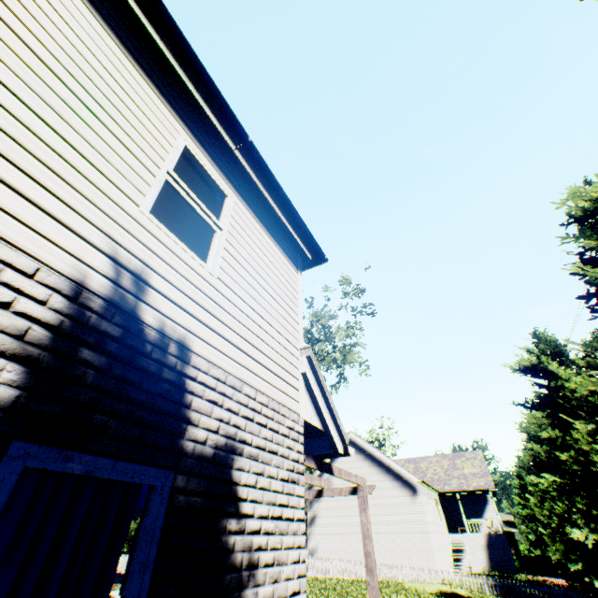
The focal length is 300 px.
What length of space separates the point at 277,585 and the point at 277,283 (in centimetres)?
357

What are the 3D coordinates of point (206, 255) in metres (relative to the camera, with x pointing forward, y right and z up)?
(6.12, -1.90, 0.89)

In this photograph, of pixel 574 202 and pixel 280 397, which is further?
pixel 574 202

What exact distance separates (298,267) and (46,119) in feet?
13.9

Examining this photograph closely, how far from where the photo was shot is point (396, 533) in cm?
2328

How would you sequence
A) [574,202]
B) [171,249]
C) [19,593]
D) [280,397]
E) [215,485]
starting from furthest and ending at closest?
[574,202], [280,397], [171,249], [215,485], [19,593]

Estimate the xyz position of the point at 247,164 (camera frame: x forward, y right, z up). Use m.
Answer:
(4.80, -0.83, 2.15)

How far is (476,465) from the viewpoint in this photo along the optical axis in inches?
1308

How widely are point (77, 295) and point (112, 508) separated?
1483 mm

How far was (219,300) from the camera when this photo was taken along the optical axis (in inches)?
131

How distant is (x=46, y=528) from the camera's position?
1757 mm

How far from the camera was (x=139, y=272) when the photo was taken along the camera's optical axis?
2475 millimetres

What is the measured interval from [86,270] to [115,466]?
4.26 feet

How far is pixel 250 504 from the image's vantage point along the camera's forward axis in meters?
2.79

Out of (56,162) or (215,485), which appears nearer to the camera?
(56,162)

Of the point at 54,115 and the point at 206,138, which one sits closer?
the point at 54,115

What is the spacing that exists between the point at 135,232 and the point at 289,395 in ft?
8.89

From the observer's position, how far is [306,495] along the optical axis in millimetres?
6543

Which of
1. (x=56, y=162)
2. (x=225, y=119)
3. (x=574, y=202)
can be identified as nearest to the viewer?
(x=56, y=162)

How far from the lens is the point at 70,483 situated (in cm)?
190

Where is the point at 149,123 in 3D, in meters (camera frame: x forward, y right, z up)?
(3.19, -1.59, 1.87)

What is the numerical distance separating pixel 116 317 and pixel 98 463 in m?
0.94

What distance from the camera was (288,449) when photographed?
3.62 metres
